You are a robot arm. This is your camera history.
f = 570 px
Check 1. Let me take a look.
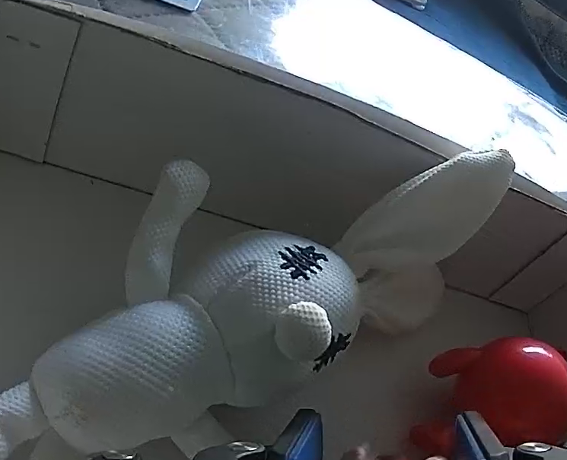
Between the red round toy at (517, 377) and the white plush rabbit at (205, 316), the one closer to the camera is the white plush rabbit.
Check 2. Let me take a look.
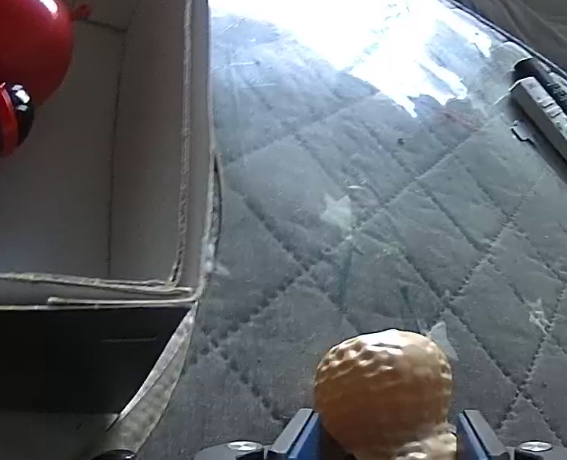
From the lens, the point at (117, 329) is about 10.7 cm away.
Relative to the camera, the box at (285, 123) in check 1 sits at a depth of 18.8 cm.
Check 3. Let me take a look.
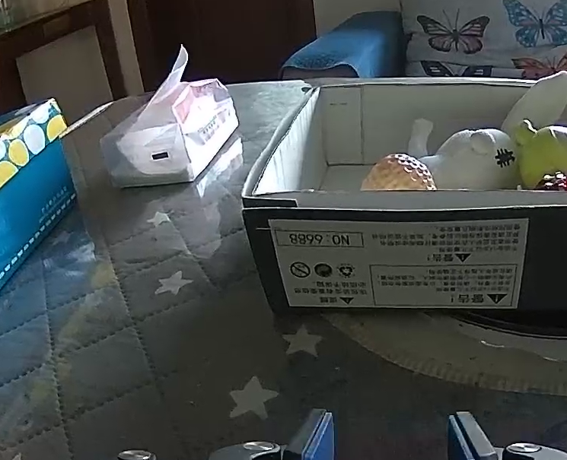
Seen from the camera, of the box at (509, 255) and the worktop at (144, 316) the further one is the worktop.
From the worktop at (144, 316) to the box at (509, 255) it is 20.6 cm.
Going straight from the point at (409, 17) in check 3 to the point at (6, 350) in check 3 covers 161.9 cm.
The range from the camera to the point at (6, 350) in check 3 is 31.9 cm.
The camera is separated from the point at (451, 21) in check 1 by 132.9 cm.
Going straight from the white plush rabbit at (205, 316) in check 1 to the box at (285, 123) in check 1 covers 7.4 cm.
